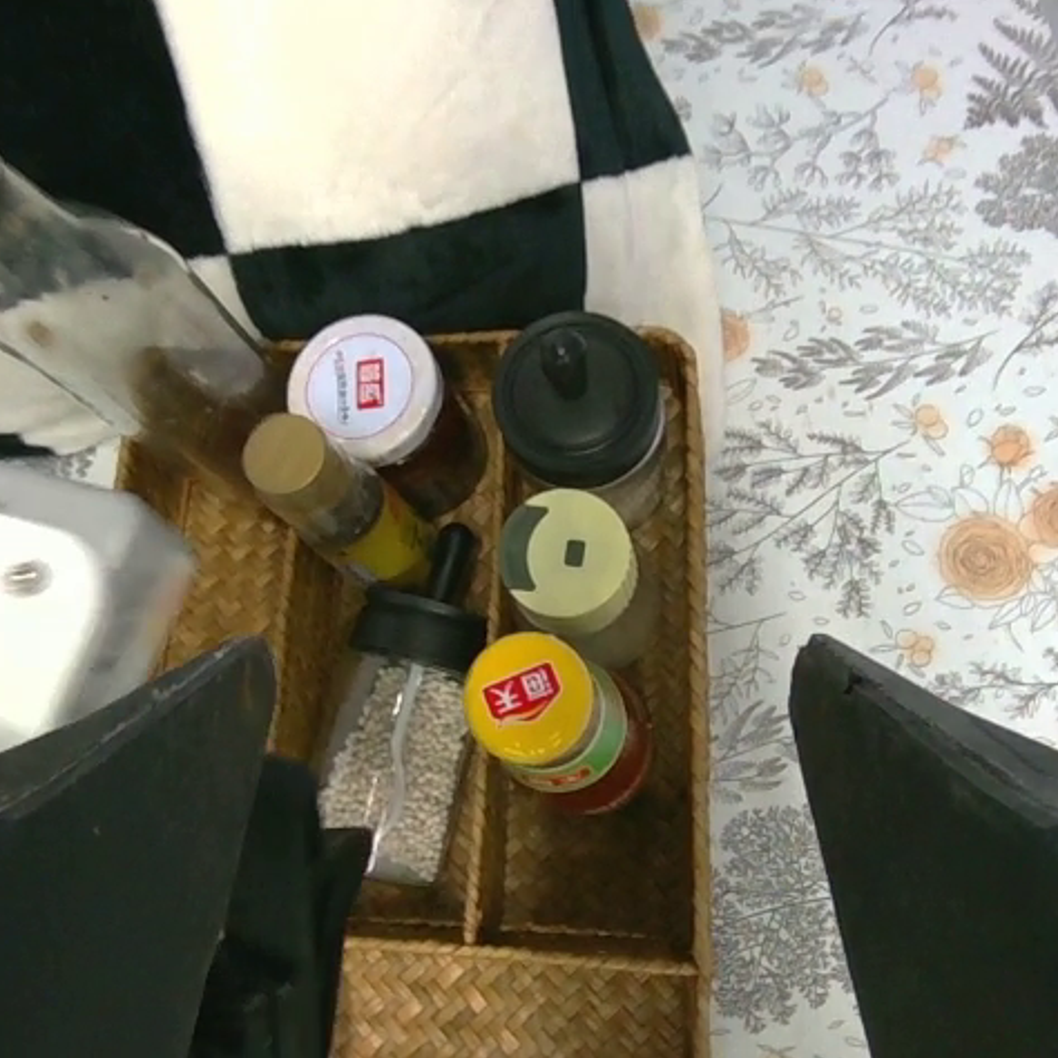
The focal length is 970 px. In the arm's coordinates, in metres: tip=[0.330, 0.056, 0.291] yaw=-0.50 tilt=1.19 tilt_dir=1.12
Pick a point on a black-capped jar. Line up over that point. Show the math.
Black-capped jar: pixel (579, 373)
Going straight down, the gripper lands at: (583, 733)
Error right in the picture: about -0.002 m
Error up in the picture: about 0.129 m
Picture right, in the arm's axes = (cos(yaw), sin(yaw)) = (cos(-0.50), sin(-0.50)) = (0.878, -0.479)
Picture up, in the arm's axes = (-sin(yaw), cos(yaw)) = (0.479, 0.878)
Move = error right * picture right + error up * picture up = -0.002 * (0.878, -0.479) + 0.129 * (0.479, 0.878) = (0.060, 0.114) m
Goal = tip + move = (0.330, 0.056) + (0.060, 0.114) = (0.390, 0.170) m
Length of the move = sqrt(0.060^2 + 0.114^2) = 0.129 m
Lined up already (within 0.02 m)? 0.129 >= 0.02, so no
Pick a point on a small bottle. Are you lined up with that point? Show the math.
Small bottle: pixel (329, 496)
Going straight down, the gripper lands at: (583, 733)
Error right in the picture: about -0.086 m
Error up in the picture: about 0.084 m
Picture right, in the arm's axes = (cos(yaw), sin(yaw)) = (cos(-0.50), sin(-0.50)) = (0.878, -0.479)
Picture up, in the arm's axes = (-sin(yaw), cos(yaw)) = (0.479, 0.878)
Move = error right * picture right + error up * picture up = -0.086 * (0.878, -0.479) + 0.084 * (0.479, 0.878) = (-0.035, 0.115) m
Goal = tip + move = (0.330, 0.056) + (-0.035, 0.115) = (0.295, 0.171) m
Length of the move = sqrt((-0.035)^2 + 0.115^2) = 0.120 m
Lined up (within 0.02 m)? 0.120 >= 0.02, so no
